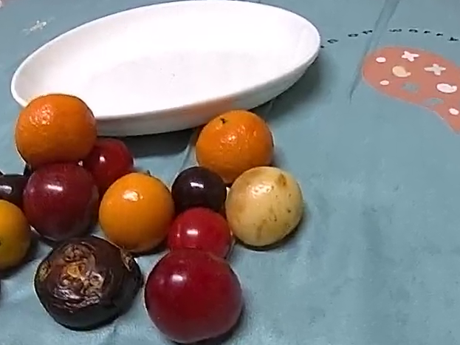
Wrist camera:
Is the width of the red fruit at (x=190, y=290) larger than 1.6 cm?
Yes.
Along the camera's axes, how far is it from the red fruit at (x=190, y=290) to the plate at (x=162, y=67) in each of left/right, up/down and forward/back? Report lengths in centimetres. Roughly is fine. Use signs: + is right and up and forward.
[-5, 17, 21]
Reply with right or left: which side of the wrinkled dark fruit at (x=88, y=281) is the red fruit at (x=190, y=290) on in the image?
right
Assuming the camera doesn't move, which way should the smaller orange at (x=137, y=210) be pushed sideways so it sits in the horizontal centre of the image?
right
